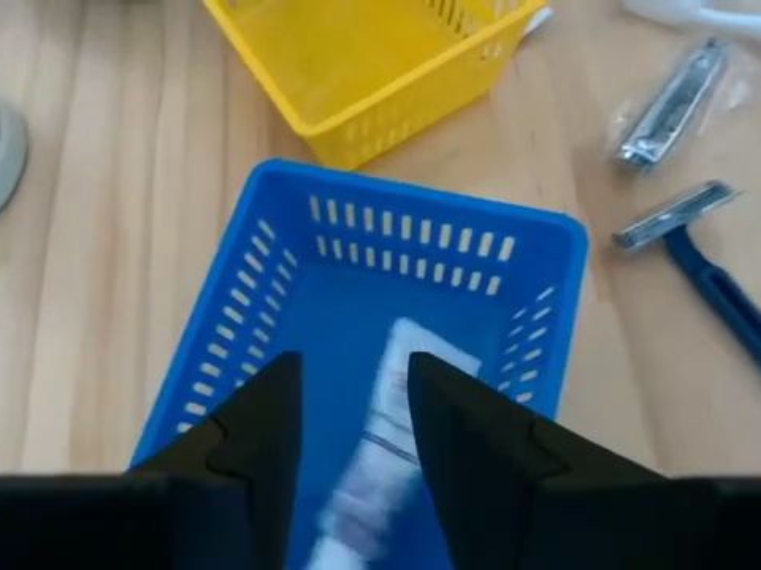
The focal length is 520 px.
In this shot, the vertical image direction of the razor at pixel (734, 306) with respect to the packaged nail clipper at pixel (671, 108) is down.
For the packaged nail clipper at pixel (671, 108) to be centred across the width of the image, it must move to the left.
